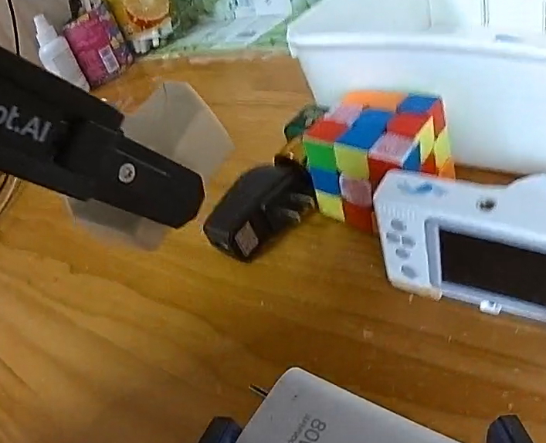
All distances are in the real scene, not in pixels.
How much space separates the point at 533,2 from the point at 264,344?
1.231 feet

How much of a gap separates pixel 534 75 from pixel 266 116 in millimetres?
223

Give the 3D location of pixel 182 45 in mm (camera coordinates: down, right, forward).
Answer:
(-236, -127, 601)

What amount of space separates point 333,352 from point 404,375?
0.034 metres

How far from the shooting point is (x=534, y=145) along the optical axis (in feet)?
0.720

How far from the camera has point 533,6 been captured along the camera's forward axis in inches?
14.07

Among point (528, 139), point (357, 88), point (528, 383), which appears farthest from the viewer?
point (357, 88)

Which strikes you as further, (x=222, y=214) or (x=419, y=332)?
(x=222, y=214)

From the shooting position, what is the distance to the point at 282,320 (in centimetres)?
22.5

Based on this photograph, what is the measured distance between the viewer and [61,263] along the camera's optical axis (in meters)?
0.327

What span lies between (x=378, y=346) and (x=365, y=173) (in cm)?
7.9

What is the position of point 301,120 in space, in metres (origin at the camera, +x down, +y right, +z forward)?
(-0.061, 0.015, 0.280)

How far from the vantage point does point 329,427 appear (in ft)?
0.317

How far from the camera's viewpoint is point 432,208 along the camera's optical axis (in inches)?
6.70

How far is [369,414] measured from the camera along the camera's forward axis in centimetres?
9.6

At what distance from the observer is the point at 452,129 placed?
243mm

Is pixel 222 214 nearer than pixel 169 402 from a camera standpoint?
No

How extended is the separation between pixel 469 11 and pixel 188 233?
32.9 cm

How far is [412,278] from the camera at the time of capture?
0.662 feet

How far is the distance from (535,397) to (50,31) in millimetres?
642

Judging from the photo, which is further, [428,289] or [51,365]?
[51,365]

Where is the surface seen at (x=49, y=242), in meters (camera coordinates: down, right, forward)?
(0.010, -0.182, 0.356)

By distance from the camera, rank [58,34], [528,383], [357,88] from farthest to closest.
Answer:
[58,34], [357,88], [528,383]
